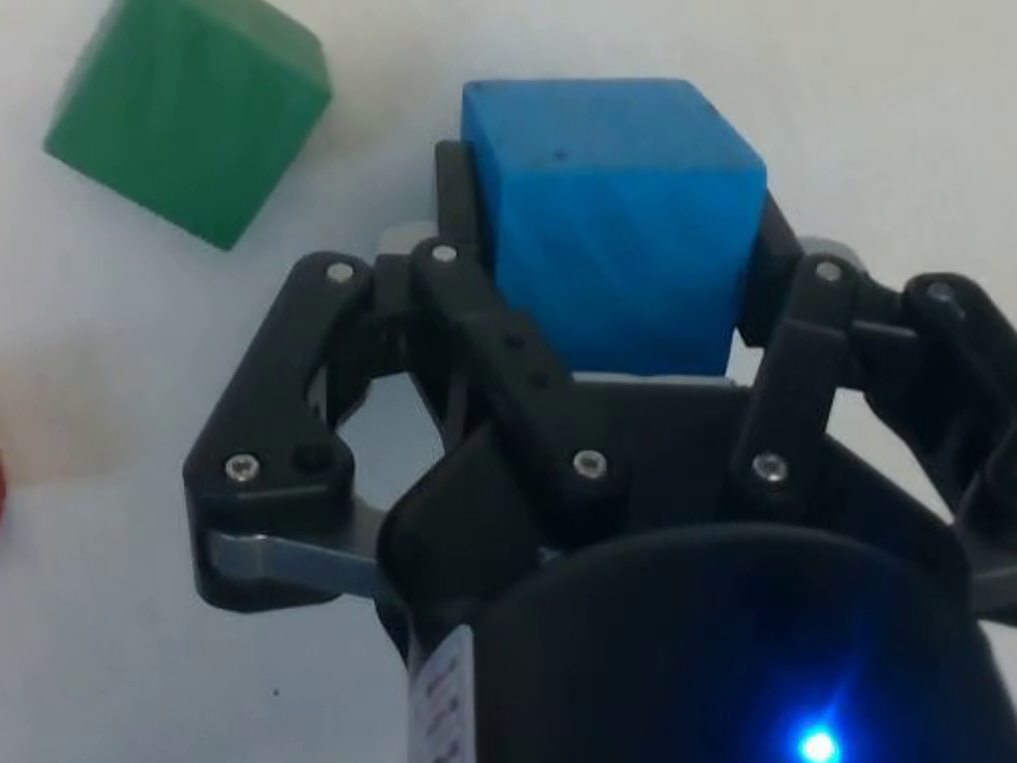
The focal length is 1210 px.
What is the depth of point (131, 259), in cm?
35.1
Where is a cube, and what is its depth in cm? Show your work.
Pixel: (199, 87)
Opposite edges: (94, 38), (299, 151)
Span in pixels = √((299 - 94)² + (151 - 38)²) = 234 px
Physical span ≈ 5.2 cm
Depth = focal length × physical span / span in pixels = 1210 × 5.2 / 234 = 26.9 cm
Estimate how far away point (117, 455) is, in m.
0.384
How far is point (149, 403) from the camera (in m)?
0.376
